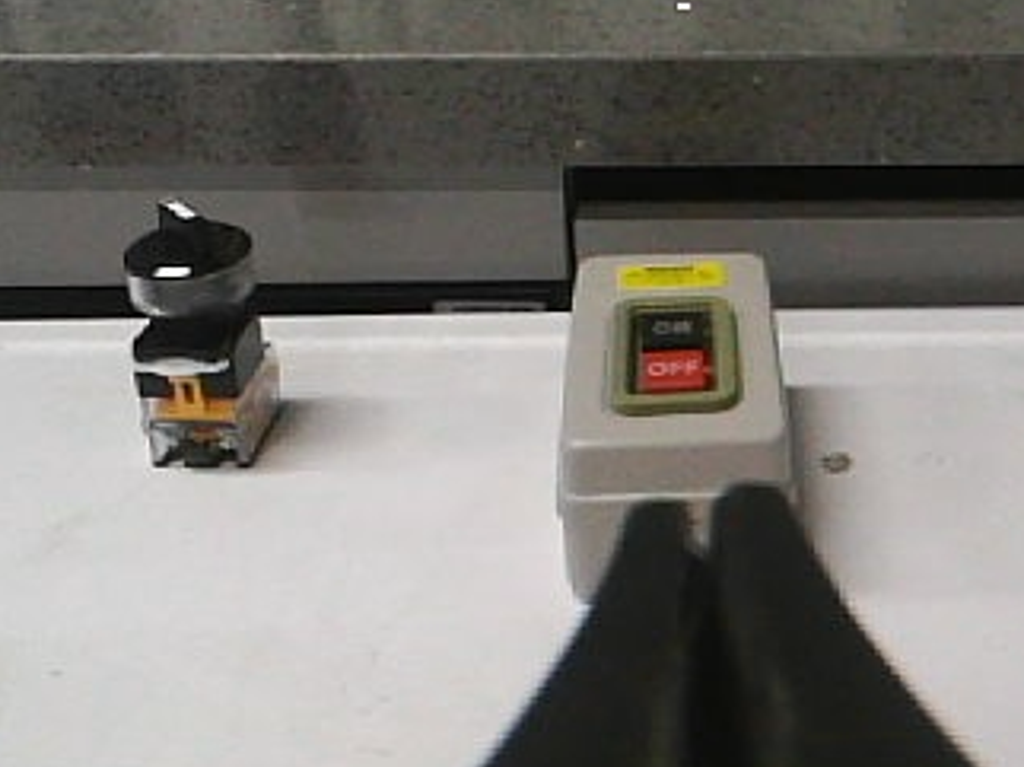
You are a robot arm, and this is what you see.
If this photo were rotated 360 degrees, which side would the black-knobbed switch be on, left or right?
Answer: left
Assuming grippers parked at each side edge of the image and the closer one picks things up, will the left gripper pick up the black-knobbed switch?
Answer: yes
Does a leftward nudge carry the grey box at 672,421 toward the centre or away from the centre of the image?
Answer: toward the centre
